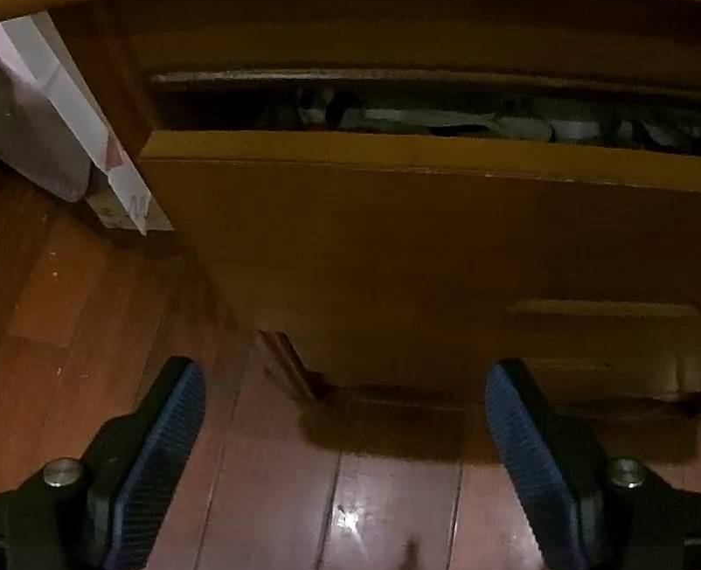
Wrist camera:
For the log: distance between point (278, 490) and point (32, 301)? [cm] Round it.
Approximately 41 centimetres.
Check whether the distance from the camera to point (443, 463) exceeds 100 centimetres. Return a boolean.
false
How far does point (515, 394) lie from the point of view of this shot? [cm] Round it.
Approximately 10 centimetres.
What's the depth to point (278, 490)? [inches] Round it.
Point (278, 490) sits about 18 inches away.
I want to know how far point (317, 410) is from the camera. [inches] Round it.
About 20 inches.
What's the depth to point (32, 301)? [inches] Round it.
I'd say 24 inches.
